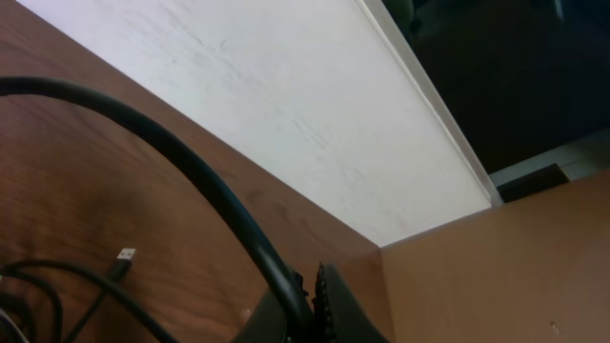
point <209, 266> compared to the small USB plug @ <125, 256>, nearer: The small USB plug @ <125, 256>
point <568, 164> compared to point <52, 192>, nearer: Point <52, 192>
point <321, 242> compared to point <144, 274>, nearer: Point <144, 274>
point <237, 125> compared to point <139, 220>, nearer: Point <139, 220>
